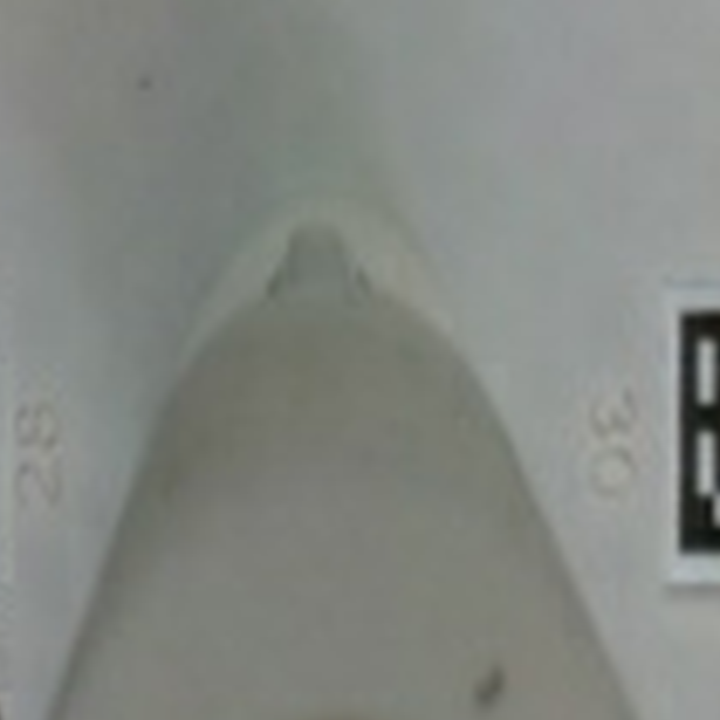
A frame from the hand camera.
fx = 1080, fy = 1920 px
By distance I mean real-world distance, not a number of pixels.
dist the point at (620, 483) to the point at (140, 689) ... 0.112 m.
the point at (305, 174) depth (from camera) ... 0.160 m.
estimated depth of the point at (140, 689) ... 0.066 m.
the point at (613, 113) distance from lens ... 0.161 m.
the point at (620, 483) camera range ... 0.165 m.
